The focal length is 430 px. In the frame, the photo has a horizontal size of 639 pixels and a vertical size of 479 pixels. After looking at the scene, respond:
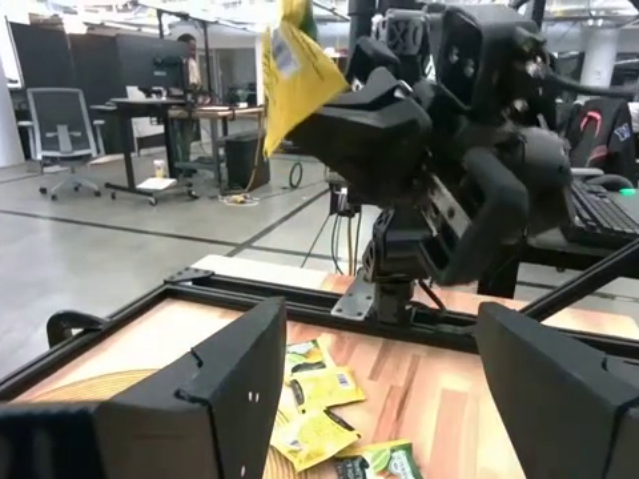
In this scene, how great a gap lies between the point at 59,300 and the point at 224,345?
2.914 metres

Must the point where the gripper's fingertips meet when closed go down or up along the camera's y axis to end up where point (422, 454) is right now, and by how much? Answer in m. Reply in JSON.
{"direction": "down", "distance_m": 0.188}

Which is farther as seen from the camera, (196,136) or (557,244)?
(196,136)

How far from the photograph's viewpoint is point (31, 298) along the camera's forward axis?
2.570 metres

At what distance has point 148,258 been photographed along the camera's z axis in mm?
3136

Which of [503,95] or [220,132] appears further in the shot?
[220,132]

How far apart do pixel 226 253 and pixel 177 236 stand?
0.590 m

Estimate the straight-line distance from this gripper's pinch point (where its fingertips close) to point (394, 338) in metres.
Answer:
0.511

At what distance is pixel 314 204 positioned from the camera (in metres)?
4.394

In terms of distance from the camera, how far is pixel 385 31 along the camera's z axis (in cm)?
47.6

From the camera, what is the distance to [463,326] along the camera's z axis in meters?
0.596

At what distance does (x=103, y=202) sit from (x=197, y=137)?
1.249 meters

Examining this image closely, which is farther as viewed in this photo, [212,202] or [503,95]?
[212,202]

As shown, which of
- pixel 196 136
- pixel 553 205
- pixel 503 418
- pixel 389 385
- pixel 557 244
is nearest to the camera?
pixel 503 418

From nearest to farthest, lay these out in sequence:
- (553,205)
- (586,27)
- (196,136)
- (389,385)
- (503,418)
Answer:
(503,418) < (553,205) < (389,385) < (586,27) < (196,136)

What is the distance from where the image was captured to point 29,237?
3.502 meters

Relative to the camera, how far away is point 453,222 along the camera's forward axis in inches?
8.16

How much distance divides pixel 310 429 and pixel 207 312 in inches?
11.94

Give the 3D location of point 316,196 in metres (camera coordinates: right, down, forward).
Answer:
(-0.029, -0.469, 4.712)

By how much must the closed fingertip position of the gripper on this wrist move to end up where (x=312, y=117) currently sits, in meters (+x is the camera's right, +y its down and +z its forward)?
(-0.021, -0.082, 0.113)

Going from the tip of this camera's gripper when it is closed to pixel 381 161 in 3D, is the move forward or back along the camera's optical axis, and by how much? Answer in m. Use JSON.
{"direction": "forward", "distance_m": 0.126}

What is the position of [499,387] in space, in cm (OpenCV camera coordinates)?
(3.9, 3.2, 9.1)

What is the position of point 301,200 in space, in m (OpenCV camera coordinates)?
(-0.180, -0.406, 4.510)

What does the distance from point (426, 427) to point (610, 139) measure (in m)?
2.851

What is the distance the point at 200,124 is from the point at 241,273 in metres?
4.581

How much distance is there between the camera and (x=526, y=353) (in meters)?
0.080

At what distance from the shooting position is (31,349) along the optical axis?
210.2cm
